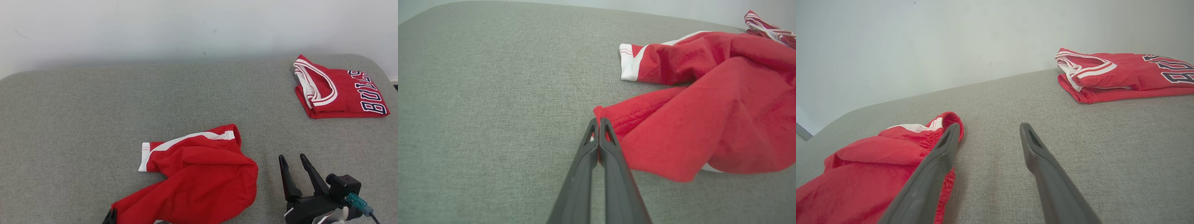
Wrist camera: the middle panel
* **the spot at (x=550, y=93) or the spot at (x=513, y=193) in front:** the spot at (x=513, y=193)
* **deeper object, the spot at (x=527, y=195) vs the spot at (x=733, y=11):** the spot at (x=733, y=11)
* **camera range to the spot at (x=455, y=12):** 26.0 centimetres
* **the spot at (x=454, y=200) camera depth:** 10.8 centimetres
* **the spot at (x=496, y=131) depth estimate:** 13.5 centimetres
